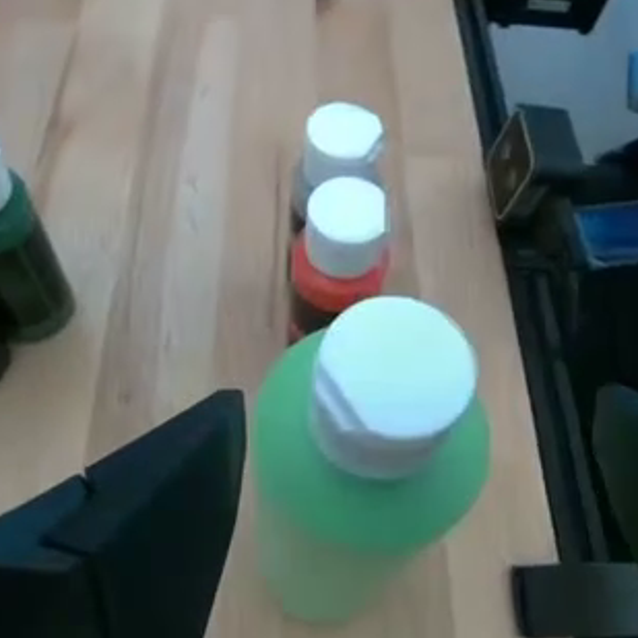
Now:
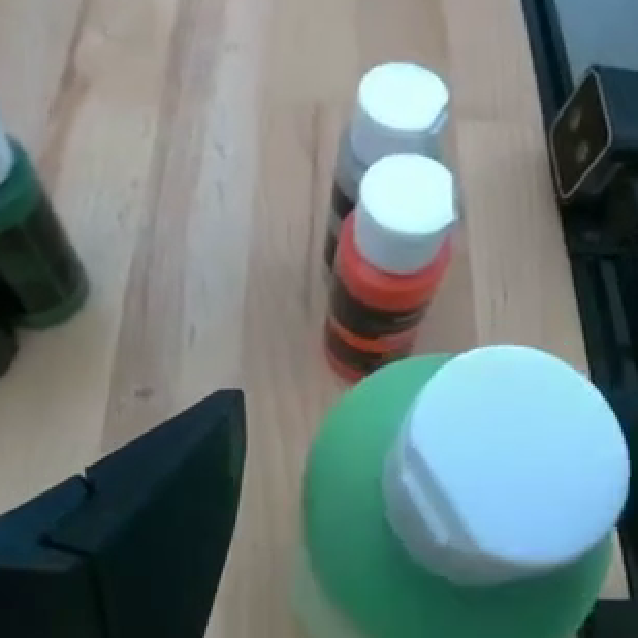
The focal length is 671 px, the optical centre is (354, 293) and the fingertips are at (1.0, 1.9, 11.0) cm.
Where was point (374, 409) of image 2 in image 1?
[300, 365]
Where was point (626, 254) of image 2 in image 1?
[555, 268]
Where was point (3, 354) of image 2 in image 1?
out of view
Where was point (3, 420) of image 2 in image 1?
out of view
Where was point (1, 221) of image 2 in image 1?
[2, 242]
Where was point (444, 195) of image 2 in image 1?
[379, 210]
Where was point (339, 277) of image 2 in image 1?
[294, 287]
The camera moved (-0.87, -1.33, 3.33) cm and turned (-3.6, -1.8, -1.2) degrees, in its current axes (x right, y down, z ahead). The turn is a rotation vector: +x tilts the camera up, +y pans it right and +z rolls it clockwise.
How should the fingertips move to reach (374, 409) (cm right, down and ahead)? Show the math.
Match in image 1: (300, 365)
Lens distortion: small
Without the rotation = (300, 365) rotated by (3.6, 1.8, 1.2) degrees = (320, 322)
Disparity in y = 322 - 409 = -87 px
Pixels from centre = 322 - 293 = 29 px
Depth = (focal length * move down - pixels from centre * move ahead) / disparity = (671 * (-1.33) - 29 * 3.33) / (-87) = (-892.43 - 96.57) / (-87) = -989 / (-87) = 11.4 cm
Right of the camera = (x - centre x) * depth / focal length = (374 - 354) * 11.4 / 671 = 0.3 cm
Down from the camera = (y - centre y) * depth / focal length = (409 - 293) * 11.4 / 671 = 2.0 cm
Offset = (right, down, depth) - fingertips = (0.3, 2.0, 11.4) - (1.0, 1.9, 11.0) = (-0.7, 0.1, 0.4) cm
If I closed now, would that point be between the fingertips? yes
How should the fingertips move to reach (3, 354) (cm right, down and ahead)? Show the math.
Match in image 1: out of view, so can't triangulate
Depth: about 23.7 cm
Right of the camera = (x - centre x) * depth / focal length = (3 - 354) * 23.7 / 671 = -12.4 cm
Down from the camera = (y - centre y) * depth / focal length = (354 - 293) * 23.7 / 671 = 2.2 cm
Offset = (right, down, depth) - fingertips = (-12.4, 2.2, 23.7) - (1.0, 1.9, 11.0) = (-13.4, 0.3, 12.7) cm
If I closed now, would that point be between the fingertips? no
